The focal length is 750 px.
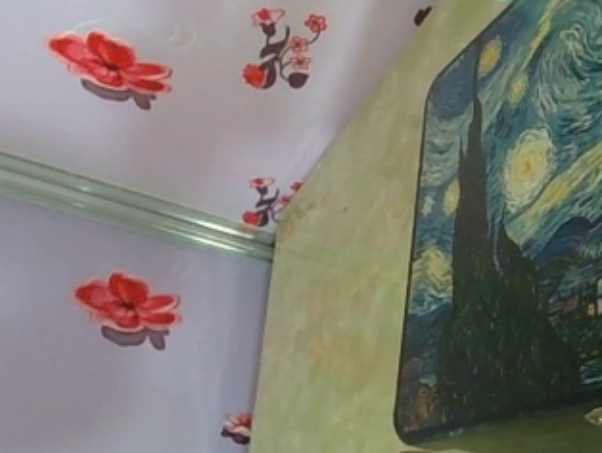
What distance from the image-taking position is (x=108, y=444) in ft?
2.628

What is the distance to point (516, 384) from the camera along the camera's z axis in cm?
23.3

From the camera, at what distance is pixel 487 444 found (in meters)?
0.271

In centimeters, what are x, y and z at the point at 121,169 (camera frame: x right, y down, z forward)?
(-20.6, -6.6, 89.4)

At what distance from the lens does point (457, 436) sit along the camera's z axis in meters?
0.261

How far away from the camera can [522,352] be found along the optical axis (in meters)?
0.235

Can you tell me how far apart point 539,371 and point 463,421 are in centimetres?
4.3

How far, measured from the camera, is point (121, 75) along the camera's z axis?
30.30 inches

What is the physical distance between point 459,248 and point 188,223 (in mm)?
677

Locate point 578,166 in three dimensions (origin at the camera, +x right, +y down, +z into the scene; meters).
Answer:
(0.090, -0.020, 0.234)

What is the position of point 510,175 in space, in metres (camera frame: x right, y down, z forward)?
(0.078, -0.019, 0.272)

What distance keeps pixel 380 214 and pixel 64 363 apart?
40.9cm

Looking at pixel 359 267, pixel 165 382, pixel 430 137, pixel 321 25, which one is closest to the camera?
pixel 430 137

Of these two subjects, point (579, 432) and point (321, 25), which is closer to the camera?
point (579, 432)

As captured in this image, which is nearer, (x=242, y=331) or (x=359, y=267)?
(x=359, y=267)

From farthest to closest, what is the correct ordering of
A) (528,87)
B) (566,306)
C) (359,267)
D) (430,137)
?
(359,267) > (430,137) > (528,87) > (566,306)

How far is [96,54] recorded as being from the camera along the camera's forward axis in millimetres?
748

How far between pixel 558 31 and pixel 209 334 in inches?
27.41

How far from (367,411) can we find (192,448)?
35.6 centimetres

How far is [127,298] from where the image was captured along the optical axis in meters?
0.887

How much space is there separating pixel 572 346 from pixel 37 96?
2.333 ft

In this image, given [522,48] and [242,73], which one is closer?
[522,48]

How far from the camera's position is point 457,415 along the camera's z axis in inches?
10.29
